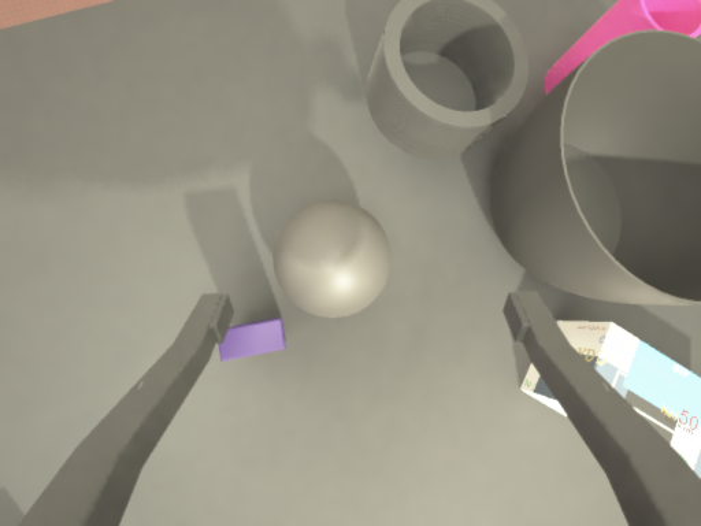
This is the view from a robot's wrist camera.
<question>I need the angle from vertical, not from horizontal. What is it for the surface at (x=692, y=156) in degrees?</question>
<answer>9°</answer>
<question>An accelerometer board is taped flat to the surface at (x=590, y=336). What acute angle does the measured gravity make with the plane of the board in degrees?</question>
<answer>0°</answer>
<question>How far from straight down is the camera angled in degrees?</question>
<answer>13°</answer>
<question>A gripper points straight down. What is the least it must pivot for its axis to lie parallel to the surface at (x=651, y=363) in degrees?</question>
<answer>90°</answer>
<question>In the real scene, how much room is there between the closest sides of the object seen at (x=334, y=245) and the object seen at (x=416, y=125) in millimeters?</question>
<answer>67mm</answer>
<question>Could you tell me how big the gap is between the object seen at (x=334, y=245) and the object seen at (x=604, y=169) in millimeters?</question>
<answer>78mm</answer>
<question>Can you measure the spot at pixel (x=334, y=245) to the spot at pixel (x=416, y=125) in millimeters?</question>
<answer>106mm</answer>
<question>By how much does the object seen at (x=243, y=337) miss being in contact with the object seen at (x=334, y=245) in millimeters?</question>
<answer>10mm</answer>
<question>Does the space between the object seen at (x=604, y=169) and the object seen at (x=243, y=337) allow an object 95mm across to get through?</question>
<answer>yes</answer>
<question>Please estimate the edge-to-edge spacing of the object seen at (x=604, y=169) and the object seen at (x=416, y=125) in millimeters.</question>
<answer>10mm</answer>
